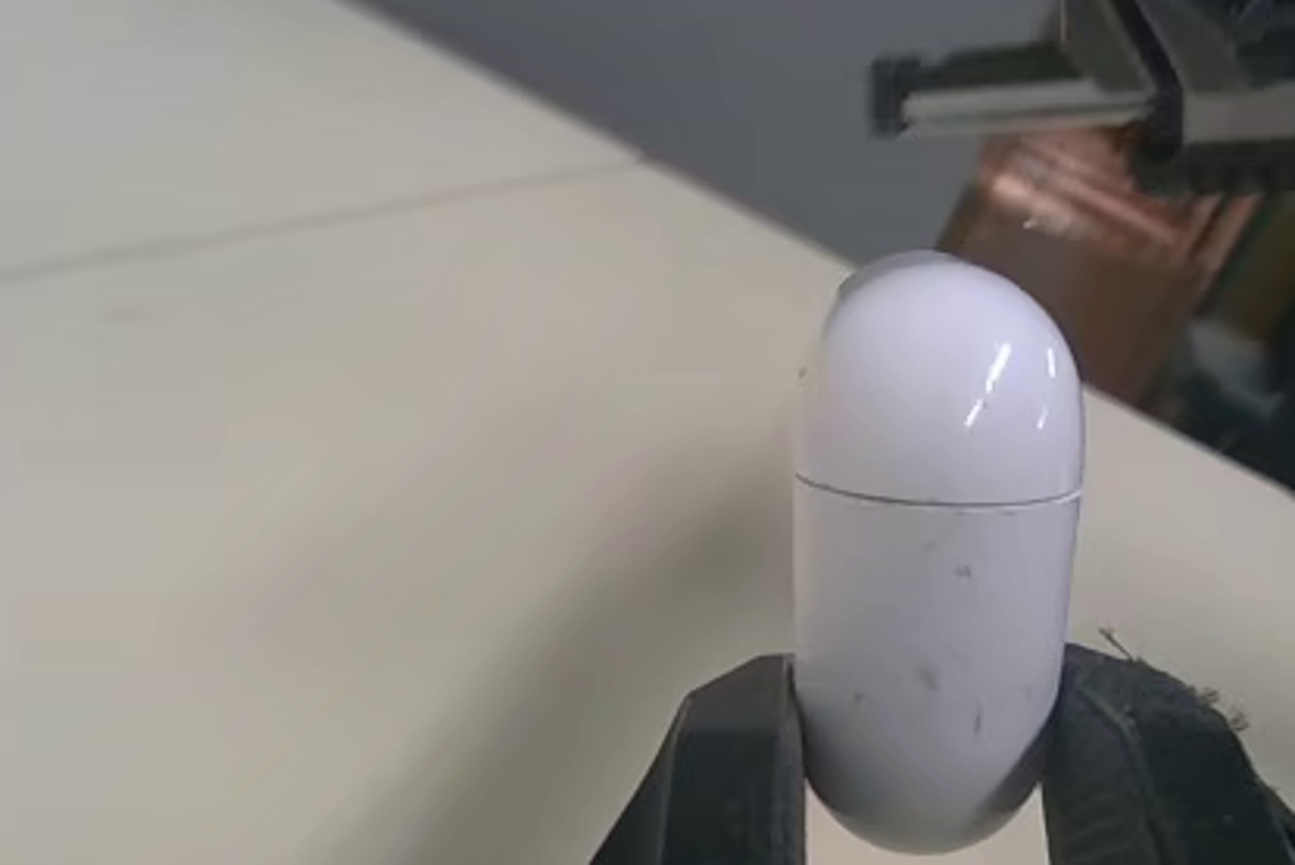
What size is the earbud case located at (934, 541) along its longest edge?
0.042 m
Not the length, the width: how wide is the earbud case located at (934, 541)?
0.019 m
Need depth of the earbud case located at (934, 541) from the camera.
0.080 m
